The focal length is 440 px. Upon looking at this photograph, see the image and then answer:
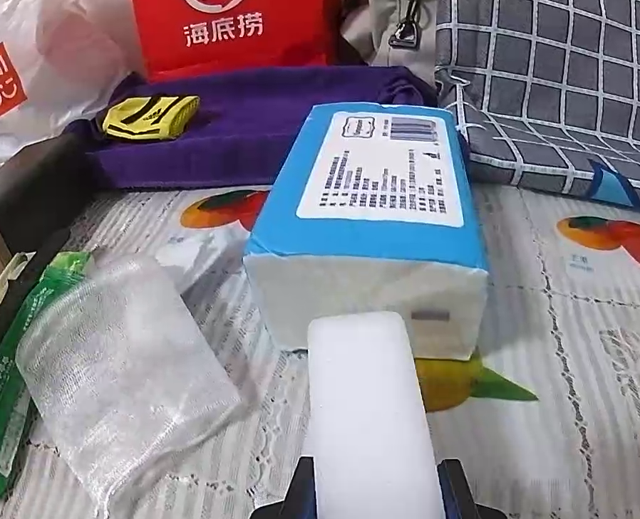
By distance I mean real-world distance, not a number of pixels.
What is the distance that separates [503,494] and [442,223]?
10.3 cm

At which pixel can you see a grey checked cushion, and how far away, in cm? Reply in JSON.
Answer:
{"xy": [564, 54], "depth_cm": 34.7}

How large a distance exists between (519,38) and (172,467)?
423 millimetres

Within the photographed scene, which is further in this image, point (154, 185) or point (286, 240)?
point (154, 185)

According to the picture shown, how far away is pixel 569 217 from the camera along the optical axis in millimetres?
262

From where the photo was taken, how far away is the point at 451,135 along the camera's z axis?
228mm

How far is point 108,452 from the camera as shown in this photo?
153 mm

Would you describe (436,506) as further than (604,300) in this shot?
No

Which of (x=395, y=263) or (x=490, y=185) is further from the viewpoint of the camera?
(x=490, y=185)

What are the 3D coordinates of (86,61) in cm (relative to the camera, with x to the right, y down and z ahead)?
(-29.0, -25.9, 45.1)

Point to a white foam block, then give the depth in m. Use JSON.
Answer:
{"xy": [375, 446], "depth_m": 0.098}

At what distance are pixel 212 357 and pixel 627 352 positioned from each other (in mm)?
195

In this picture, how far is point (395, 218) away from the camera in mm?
164

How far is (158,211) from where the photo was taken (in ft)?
0.999

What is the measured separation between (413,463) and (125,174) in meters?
0.319

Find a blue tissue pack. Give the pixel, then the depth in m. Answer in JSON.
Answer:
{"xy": [371, 211], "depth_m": 0.169}

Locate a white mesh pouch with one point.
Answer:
[129, 360]

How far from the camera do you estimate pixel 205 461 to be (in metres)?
0.151

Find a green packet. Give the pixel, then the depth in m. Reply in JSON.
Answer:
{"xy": [15, 374], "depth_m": 0.180}

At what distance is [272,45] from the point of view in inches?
17.93

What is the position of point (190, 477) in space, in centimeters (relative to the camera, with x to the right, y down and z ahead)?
(-5.2, 7.9, 14.6)

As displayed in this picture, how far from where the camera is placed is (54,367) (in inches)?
6.77
